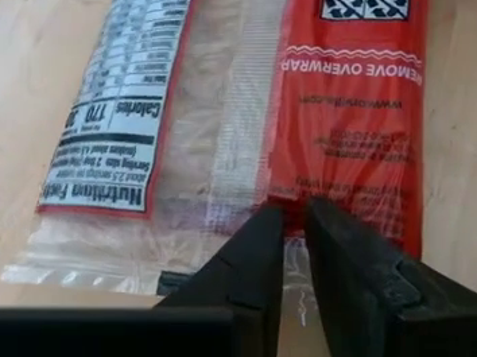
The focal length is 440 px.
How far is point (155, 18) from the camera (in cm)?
10.0
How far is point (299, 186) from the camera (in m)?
0.087
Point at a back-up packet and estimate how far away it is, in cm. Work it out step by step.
Pixel: (247, 107)
Edge pixels: (78, 94), (420, 101)
Apparent span = √((420 - 78)² + (101 - 94)²) = 342 px
Actual span ≈ 7.5 cm
Depth = focal length · actual span / apparent span = 440 · 7.5 / 342 = 9.6 cm
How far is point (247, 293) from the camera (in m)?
0.063
